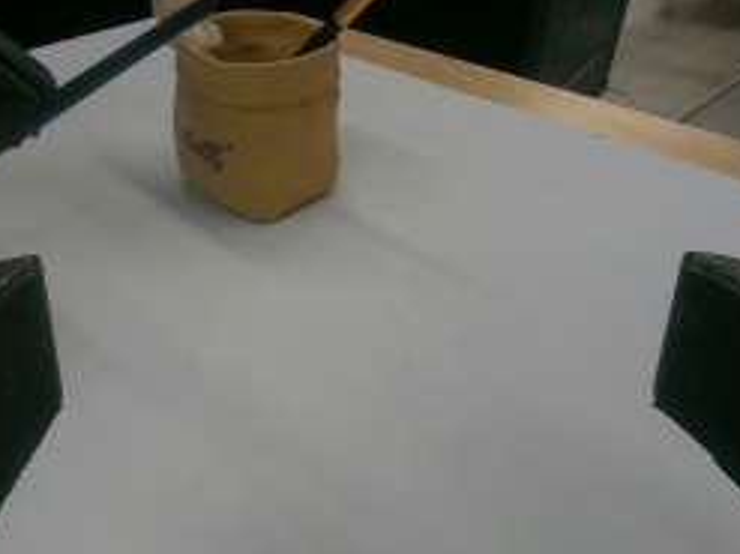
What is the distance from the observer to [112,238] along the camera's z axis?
29.7cm

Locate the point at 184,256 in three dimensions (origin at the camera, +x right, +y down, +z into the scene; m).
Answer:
(-0.084, -0.009, 0.288)

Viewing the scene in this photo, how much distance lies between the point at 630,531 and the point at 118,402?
166 millimetres

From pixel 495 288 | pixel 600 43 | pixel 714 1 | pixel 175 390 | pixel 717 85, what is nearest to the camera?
pixel 175 390

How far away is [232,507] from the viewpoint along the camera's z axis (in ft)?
0.62

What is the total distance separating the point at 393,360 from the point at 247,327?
59 millimetres

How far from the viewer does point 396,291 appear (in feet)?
0.90

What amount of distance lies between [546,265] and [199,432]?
166 mm

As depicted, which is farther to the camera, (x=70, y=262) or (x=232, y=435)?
(x=70, y=262)

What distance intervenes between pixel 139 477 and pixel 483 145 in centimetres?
27.1

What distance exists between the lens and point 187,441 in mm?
206

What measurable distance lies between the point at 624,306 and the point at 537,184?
10.0 cm

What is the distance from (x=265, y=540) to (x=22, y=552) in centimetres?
6.9

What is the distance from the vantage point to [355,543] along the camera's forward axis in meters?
0.18

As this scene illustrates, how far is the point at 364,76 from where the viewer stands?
1.529 feet

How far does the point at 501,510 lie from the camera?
192mm

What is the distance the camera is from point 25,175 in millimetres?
343

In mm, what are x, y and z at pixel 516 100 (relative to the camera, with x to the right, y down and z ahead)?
(105, -128, 487)

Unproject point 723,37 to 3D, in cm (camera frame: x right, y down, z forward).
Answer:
(145.2, -99.0, 285.8)

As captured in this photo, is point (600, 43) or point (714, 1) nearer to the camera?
point (600, 43)

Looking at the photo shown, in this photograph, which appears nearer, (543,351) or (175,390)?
(175,390)

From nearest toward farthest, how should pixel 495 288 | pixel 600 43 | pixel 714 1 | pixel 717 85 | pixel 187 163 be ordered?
pixel 495 288, pixel 187 163, pixel 600 43, pixel 717 85, pixel 714 1

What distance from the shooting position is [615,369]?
0.790 feet
